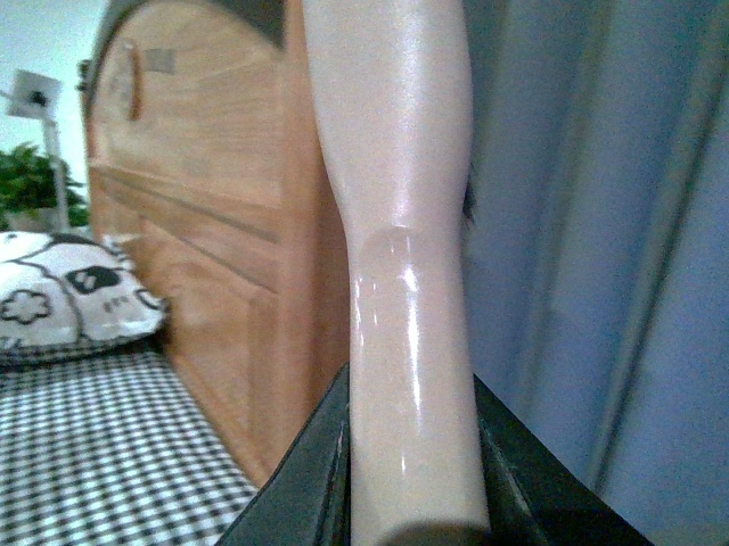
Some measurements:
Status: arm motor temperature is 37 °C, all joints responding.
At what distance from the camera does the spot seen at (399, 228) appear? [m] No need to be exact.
0.09 m
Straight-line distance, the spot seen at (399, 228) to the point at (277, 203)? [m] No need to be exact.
0.37 m
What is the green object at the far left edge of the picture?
A leafy plant.
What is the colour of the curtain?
Greyish blue.
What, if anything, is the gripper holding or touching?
The gripper appears to be touching a long, smooth, pale beige object that extends up out of view.
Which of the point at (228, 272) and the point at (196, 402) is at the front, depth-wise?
the point at (228, 272)
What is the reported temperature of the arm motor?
The reported arm motor temperature is 37 °C.
